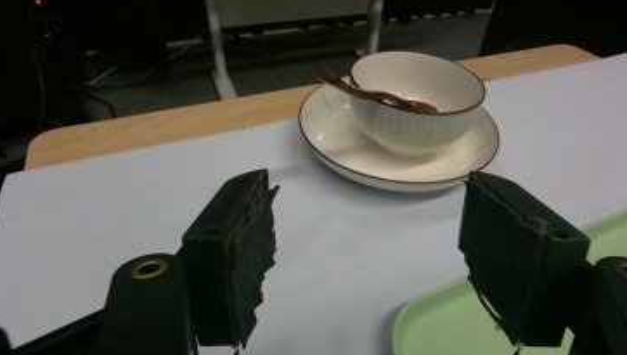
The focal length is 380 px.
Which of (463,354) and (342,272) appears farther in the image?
(342,272)

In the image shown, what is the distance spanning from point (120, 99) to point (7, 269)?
1592 millimetres

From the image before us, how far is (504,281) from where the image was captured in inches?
3.19

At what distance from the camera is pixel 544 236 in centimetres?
6.9

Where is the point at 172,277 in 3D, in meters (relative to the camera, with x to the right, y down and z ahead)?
(-0.025, 0.018, 0.067)

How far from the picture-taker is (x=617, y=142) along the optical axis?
379mm

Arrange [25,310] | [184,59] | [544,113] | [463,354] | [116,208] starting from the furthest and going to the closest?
[184,59] → [544,113] → [116,208] → [25,310] → [463,354]

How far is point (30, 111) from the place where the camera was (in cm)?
131.8

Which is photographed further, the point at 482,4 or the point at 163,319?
the point at 482,4

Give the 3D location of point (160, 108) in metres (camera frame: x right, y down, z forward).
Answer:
(-0.642, -0.290, 1.620)

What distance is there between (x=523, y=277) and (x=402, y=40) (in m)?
2.29

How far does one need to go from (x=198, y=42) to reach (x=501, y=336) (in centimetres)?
207.7

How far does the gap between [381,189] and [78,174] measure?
0.853ft

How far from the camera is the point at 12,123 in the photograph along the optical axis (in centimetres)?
132.4

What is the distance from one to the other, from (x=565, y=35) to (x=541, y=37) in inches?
3.90

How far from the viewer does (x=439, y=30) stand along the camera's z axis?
7.553 feet

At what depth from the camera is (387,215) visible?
29.7cm

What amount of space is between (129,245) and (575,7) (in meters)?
1.44

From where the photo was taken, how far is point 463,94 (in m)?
0.33

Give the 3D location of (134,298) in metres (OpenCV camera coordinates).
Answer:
(-0.029, 0.020, 0.062)

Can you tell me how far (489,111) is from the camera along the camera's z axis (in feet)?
1.37

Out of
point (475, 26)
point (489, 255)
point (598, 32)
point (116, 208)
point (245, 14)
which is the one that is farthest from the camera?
point (475, 26)

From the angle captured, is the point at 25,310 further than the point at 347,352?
Yes
